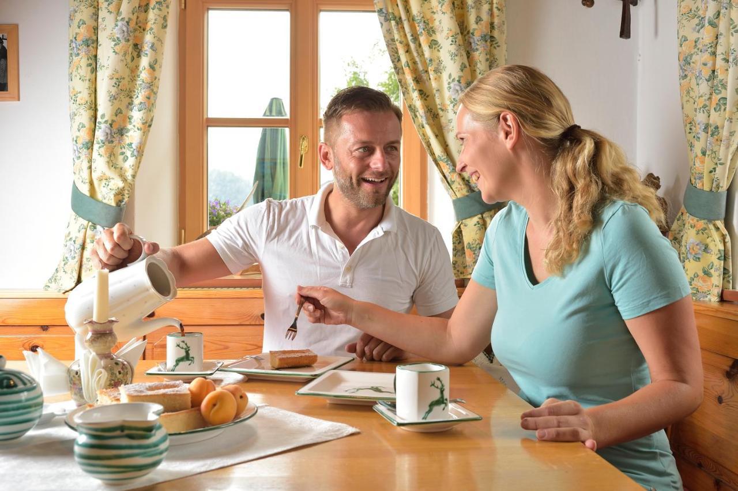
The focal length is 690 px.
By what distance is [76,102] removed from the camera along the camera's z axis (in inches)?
115

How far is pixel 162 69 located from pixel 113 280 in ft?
6.81

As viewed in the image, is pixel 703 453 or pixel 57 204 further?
pixel 57 204

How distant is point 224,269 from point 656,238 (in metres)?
1.28

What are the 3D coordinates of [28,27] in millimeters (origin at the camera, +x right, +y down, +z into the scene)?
(-1483, -950, 3018)

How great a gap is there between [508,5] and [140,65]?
1.64 m

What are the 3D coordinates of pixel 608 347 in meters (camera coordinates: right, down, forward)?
(0.46, 0.20, 1.33)

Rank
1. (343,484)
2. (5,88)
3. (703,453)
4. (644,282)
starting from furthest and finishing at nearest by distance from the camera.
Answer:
(5,88) → (703,453) → (644,282) → (343,484)

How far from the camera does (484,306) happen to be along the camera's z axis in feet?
5.32

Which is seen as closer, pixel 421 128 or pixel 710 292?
pixel 710 292

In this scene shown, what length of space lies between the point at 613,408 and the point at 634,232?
340 mm

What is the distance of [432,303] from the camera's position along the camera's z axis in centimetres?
207

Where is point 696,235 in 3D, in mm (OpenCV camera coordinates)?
(1190, -35, 2520)

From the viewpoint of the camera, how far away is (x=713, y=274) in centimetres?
247

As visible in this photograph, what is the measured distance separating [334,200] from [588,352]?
0.99 meters

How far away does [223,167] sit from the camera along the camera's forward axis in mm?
3266

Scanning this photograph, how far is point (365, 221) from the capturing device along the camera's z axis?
6.82 ft

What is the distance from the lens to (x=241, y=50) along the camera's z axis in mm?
3248

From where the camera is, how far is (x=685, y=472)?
2447 mm

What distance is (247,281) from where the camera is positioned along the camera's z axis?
300 centimetres

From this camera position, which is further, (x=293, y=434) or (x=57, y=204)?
(x=57, y=204)

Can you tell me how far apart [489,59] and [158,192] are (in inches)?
62.9

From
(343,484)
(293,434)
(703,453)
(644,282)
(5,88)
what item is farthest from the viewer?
(5,88)
